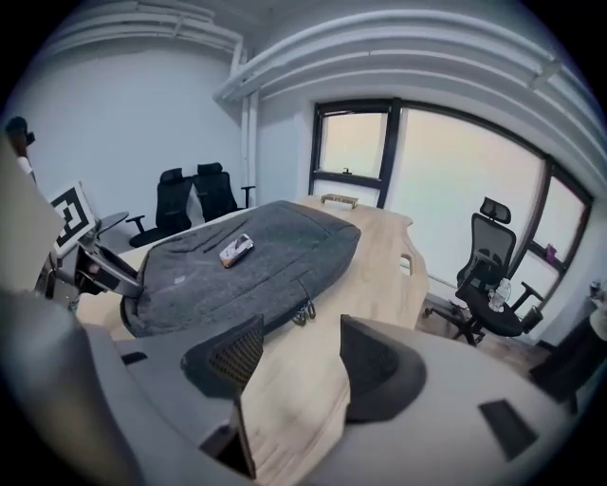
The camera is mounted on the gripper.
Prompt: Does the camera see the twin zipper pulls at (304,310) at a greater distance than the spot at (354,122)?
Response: Nope

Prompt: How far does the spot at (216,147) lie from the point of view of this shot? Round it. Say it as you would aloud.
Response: One hundred forty-nine centimetres

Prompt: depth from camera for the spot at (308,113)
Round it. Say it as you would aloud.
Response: One hundred twenty-four centimetres

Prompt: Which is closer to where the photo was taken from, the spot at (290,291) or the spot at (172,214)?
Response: The spot at (290,291)

